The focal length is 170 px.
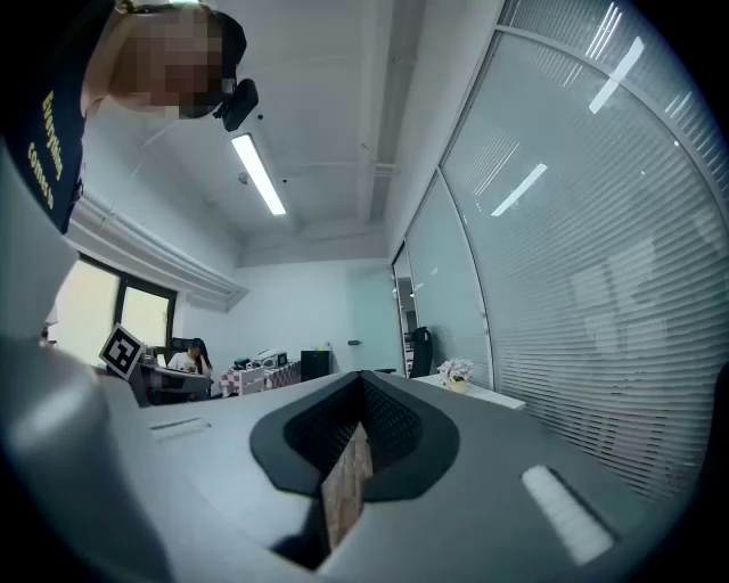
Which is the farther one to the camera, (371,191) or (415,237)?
(371,191)

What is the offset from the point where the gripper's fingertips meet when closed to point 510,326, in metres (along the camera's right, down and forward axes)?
(0.751, 0.148, 0.592)

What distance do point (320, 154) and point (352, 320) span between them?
2658mm

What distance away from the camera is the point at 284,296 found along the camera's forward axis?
2.978 m

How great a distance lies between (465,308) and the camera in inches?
43.19

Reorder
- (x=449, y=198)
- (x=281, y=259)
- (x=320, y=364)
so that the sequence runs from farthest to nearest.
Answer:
(x=281, y=259), (x=320, y=364), (x=449, y=198)

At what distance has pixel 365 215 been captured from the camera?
10.848 feet

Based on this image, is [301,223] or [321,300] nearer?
[321,300]

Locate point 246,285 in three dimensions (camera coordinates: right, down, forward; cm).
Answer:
(-234.5, -2.8, 302.3)

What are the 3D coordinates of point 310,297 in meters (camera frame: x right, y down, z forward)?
(-0.965, 0.199, 2.985)

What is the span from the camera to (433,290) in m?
1.580

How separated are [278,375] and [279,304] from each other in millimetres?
1492

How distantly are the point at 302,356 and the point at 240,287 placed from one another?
1.761 m

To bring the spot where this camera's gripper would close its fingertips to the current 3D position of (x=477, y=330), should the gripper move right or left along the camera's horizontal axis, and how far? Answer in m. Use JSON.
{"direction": "right", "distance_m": 0.735}

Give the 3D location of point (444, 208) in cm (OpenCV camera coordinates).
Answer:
(65.8, -63.5, 124.9)

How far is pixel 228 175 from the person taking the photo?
76.51 inches

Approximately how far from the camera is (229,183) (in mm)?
2080

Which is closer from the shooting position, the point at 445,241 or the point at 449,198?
the point at 449,198

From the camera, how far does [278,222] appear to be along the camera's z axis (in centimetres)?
324.5

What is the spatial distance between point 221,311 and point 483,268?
393.2 centimetres

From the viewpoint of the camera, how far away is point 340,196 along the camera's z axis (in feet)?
9.606

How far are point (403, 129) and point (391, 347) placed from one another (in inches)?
128.62

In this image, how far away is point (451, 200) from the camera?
1.113 meters

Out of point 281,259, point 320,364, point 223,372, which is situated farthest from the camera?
point 281,259

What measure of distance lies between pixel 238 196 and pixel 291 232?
4.098 feet

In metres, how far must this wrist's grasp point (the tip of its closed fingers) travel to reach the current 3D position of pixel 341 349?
2.856

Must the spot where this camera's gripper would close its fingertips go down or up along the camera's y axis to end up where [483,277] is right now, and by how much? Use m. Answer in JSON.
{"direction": "up", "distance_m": 0.109}
